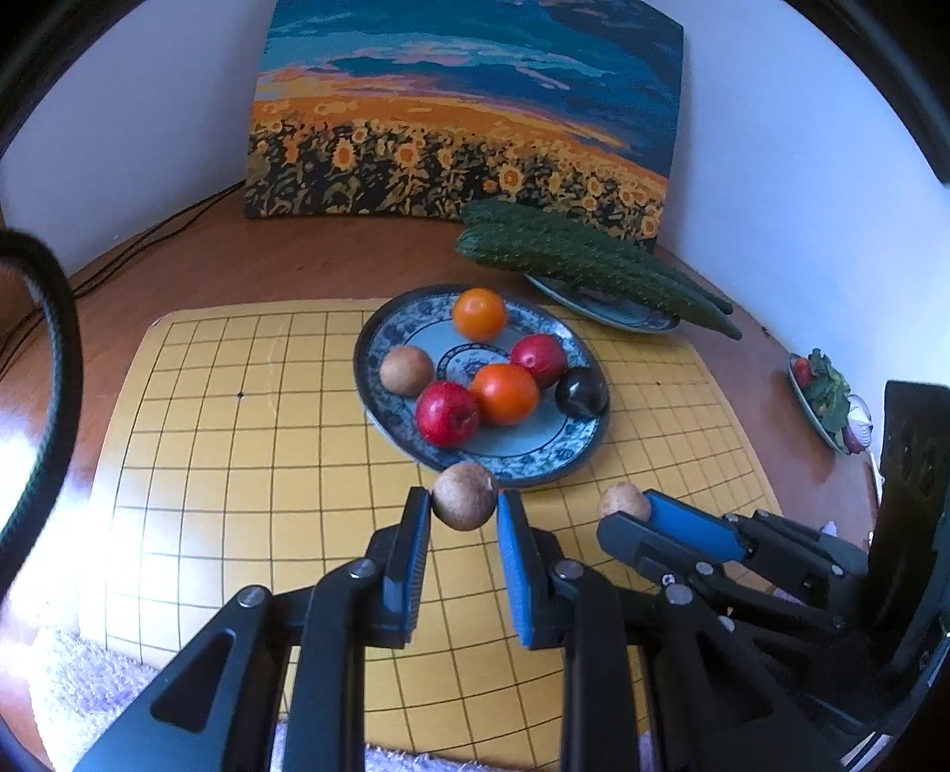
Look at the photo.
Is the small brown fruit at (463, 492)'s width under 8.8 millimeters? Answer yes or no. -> No
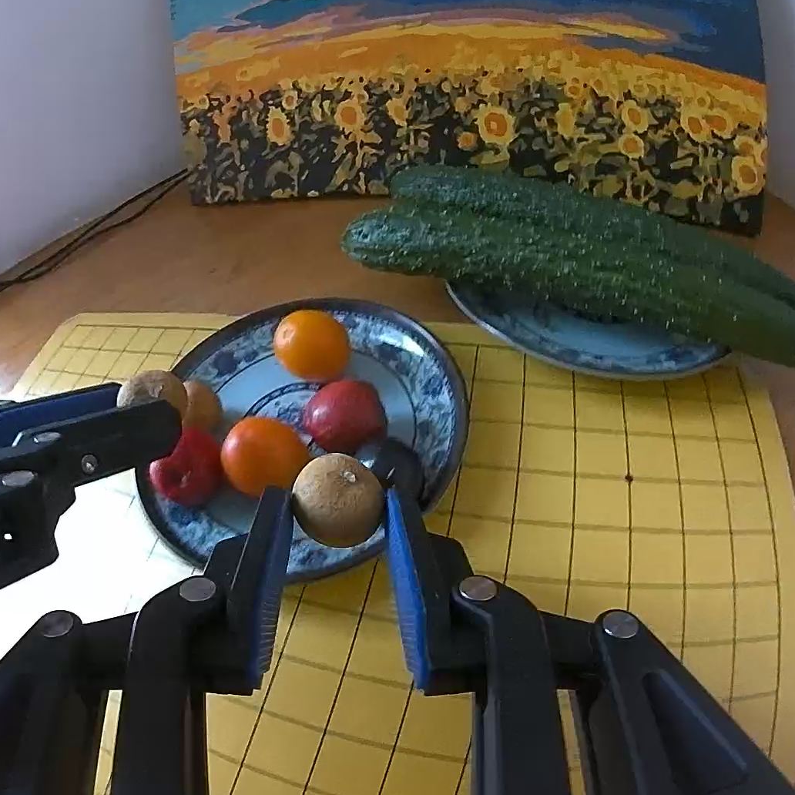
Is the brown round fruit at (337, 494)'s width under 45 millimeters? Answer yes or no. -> Yes
